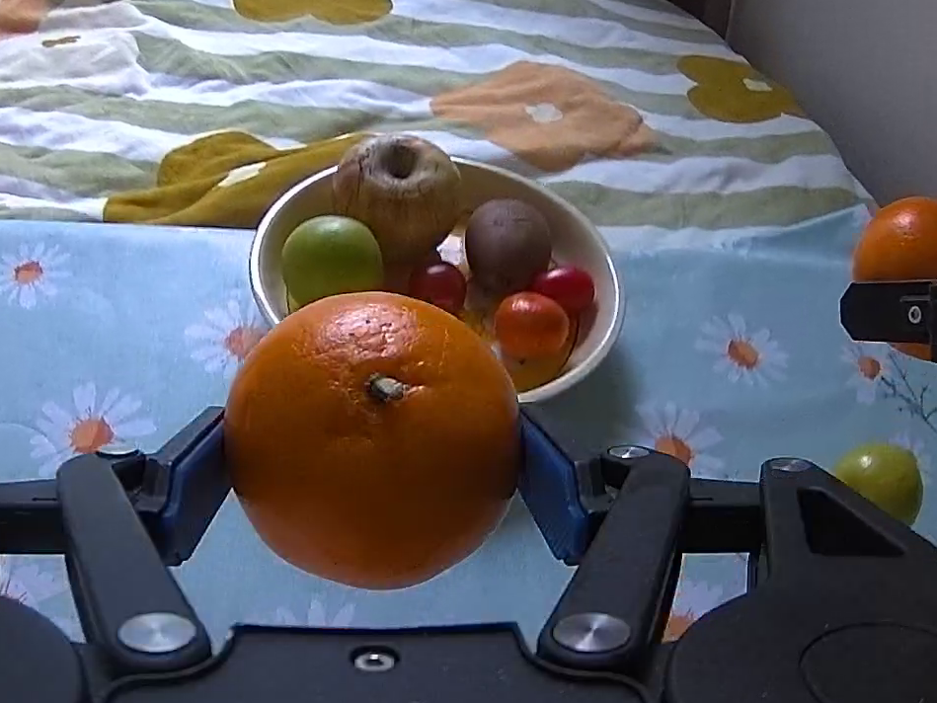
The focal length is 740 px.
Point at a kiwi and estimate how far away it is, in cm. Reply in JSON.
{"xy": [504, 240], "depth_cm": 39.9}
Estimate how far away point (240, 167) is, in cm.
81.1
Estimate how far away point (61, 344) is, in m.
0.37
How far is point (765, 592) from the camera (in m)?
0.06
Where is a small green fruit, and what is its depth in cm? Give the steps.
Position in the image: (334, 253)
Edges: (281, 267), (378, 246)
Size in pixels = √((378 − 281)² + (267 − 246)²) = 99 px
Real size ≈ 5.0 cm
Distance = focal length × real size / size in pixels = 740 × 5.0 / 99 = 37.4 cm
